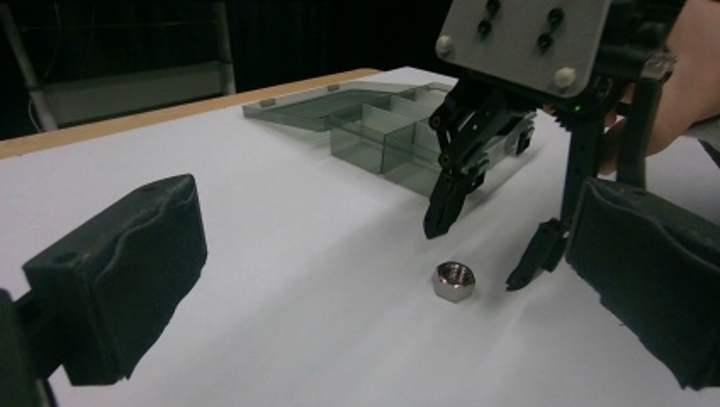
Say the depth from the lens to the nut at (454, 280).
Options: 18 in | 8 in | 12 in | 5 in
8 in
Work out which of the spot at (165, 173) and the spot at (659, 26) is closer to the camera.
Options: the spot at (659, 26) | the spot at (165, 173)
the spot at (659, 26)
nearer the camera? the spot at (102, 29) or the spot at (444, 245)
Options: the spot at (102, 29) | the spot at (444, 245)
the spot at (444, 245)
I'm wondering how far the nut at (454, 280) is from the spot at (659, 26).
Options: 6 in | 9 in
6 in
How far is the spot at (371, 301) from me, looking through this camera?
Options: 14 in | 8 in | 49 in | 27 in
8 in
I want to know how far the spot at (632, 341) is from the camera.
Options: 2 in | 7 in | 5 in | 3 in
7 in
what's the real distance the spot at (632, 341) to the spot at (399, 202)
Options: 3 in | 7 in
7 in
